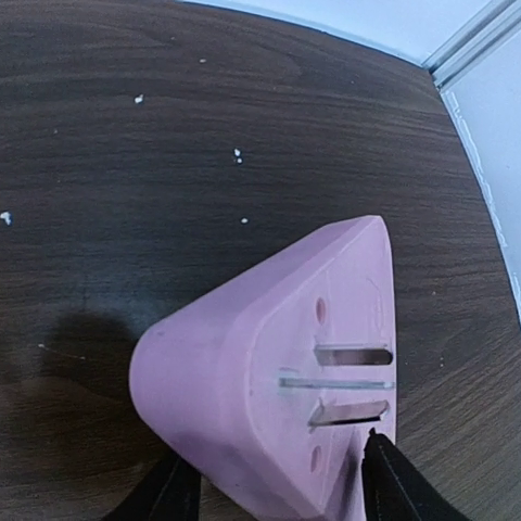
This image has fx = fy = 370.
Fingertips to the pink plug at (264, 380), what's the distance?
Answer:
About 40 millimeters
